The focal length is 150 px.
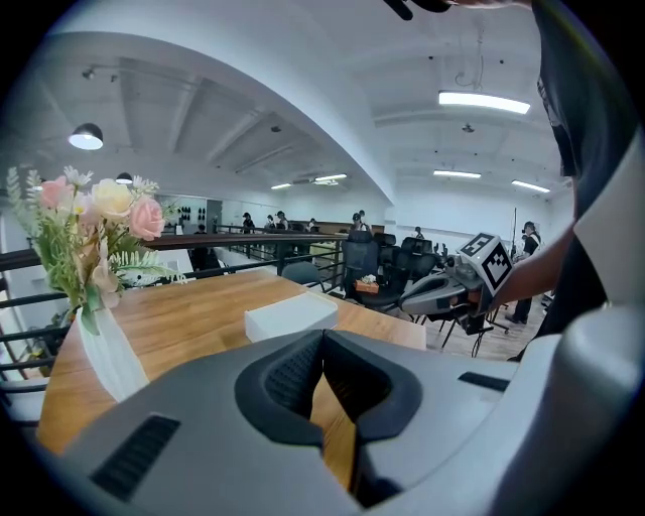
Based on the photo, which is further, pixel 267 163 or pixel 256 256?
pixel 267 163

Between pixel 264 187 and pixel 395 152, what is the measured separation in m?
5.534

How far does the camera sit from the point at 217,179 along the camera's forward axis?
17.070ft

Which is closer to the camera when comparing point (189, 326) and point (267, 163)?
point (189, 326)

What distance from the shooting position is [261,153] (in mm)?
4574

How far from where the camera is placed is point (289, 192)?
6.476m

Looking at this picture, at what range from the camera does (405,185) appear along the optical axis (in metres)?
4.922

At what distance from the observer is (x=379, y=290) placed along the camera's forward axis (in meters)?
1.809

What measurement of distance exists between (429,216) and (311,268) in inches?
211.42

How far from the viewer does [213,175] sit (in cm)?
506.0

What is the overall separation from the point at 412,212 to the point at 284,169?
533.4cm

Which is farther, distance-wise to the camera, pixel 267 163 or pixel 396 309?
pixel 267 163

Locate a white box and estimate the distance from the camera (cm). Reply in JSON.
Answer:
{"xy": [289, 315], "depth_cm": 42.4}

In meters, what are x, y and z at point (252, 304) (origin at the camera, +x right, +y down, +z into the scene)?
(-0.293, 0.199, 0.583)

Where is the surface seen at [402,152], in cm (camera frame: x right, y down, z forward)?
(236.9, -313.2, 374.8)

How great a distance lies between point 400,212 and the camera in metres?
5.200

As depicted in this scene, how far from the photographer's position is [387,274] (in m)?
2.471

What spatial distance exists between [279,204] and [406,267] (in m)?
6.156
